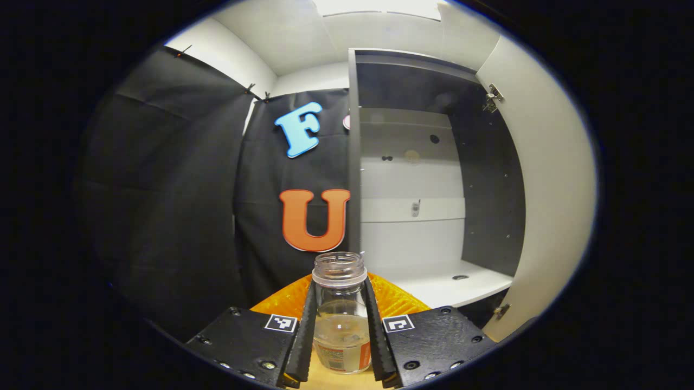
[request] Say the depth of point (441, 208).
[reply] 47.1cm
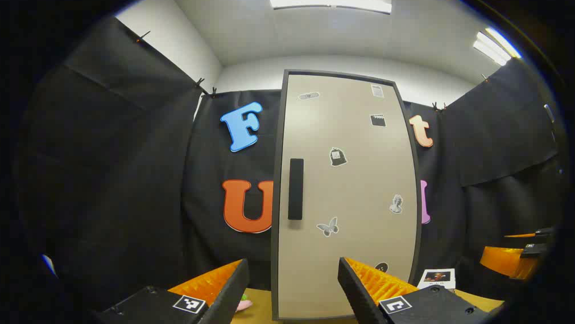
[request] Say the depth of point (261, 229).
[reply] 79.0cm
